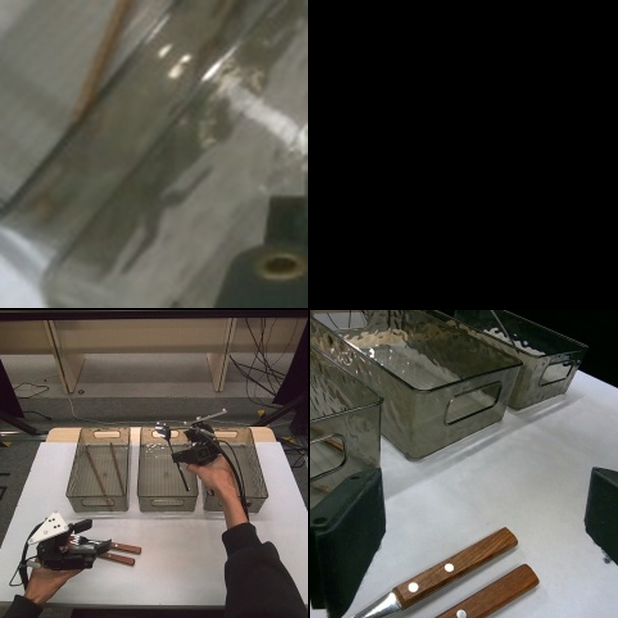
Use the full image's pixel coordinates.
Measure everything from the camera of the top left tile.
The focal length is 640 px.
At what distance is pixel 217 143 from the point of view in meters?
0.28

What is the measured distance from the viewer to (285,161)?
0.27 m

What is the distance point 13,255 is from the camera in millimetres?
315

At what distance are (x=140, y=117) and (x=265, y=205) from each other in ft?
0.21

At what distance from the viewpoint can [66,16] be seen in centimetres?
36.1

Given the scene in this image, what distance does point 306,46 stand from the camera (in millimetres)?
278

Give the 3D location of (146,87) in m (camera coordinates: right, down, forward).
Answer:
(-0.002, -0.024, 0.238)

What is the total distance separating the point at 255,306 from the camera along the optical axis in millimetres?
62

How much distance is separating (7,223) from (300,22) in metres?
0.14

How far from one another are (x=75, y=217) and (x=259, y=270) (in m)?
0.19

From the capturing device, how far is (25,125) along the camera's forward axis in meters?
0.34

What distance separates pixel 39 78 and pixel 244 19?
132mm

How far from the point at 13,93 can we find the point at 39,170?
0.440 ft

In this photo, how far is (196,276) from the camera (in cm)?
26.9

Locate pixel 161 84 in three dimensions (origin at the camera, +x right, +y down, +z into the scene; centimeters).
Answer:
(0.3, -2.6, 24.2)

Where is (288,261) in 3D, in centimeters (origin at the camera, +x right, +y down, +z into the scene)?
(1.4, 1.2, 6.8)

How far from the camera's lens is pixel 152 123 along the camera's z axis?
0.25 m
